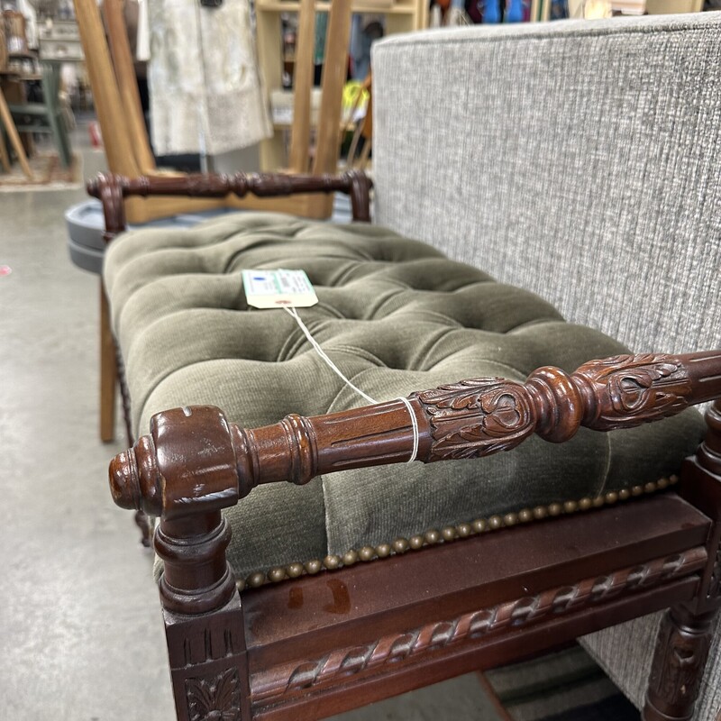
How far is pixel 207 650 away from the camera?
0.38 meters

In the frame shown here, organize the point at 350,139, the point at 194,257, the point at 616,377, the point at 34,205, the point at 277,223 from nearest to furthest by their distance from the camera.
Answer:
1. the point at 616,377
2. the point at 194,257
3. the point at 277,223
4. the point at 350,139
5. the point at 34,205

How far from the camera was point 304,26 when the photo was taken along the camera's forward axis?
135 centimetres

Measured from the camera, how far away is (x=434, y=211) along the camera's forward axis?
1.06 m

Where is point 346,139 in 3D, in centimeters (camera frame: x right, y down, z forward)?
(-5, -83, 248)

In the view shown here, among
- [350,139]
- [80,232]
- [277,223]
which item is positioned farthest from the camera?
[350,139]

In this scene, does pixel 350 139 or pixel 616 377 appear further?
pixel 350 139

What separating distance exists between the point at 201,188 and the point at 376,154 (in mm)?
346

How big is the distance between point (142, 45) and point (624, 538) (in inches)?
62.6

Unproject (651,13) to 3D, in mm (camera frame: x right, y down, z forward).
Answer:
(309, -369, 707)

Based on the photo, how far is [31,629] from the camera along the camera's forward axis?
2.89ft

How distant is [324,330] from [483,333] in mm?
152

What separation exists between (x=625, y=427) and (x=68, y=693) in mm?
733

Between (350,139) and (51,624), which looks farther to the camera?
(350,139)

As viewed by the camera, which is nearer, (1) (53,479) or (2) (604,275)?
(2) (604,275)

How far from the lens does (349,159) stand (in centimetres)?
212

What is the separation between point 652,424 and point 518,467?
0.13 m

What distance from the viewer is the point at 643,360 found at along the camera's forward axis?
410 millimetres

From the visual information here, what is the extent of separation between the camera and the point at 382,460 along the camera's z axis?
0.36 m

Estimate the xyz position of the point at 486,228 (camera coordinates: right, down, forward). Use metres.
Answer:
(0.18, -0.18, 0.93)

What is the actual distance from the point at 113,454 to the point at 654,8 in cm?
110

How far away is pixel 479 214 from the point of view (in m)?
0.94

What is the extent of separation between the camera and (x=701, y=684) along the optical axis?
60cm
